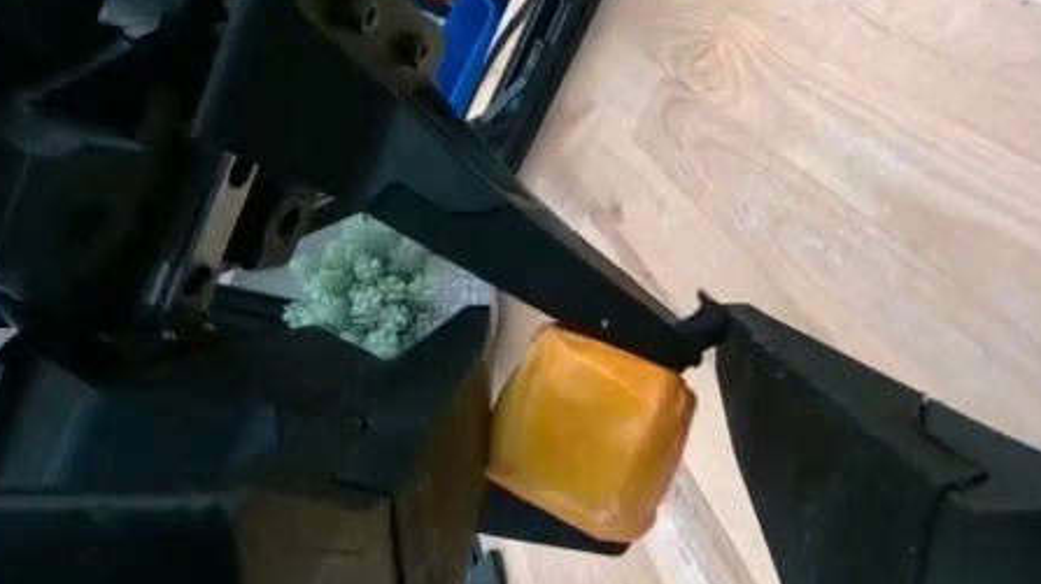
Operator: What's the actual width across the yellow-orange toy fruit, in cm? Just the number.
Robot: 2.5
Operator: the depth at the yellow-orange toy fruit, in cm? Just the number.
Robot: 9.6
